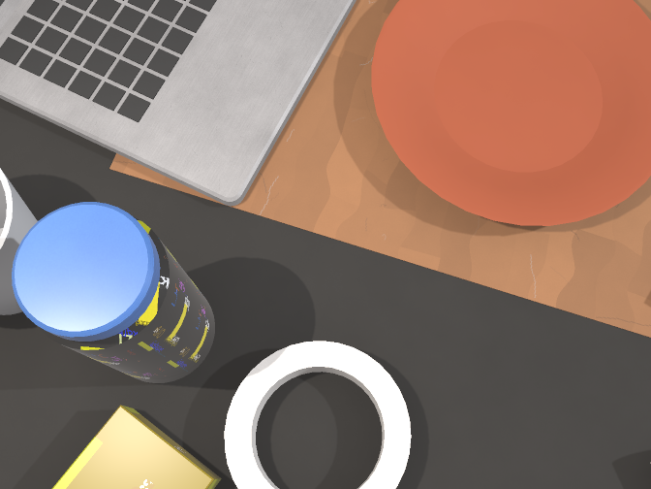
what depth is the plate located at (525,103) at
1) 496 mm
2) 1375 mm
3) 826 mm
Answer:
1
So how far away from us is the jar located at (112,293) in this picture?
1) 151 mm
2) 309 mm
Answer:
2
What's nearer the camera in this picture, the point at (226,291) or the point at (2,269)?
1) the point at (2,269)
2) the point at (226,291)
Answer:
1
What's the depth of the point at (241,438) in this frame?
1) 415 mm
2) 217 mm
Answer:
1
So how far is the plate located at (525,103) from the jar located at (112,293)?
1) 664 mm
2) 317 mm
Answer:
2
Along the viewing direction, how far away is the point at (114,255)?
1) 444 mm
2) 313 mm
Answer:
2
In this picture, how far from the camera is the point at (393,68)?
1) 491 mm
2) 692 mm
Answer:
1
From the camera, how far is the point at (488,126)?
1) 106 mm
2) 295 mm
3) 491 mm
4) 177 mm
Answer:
3
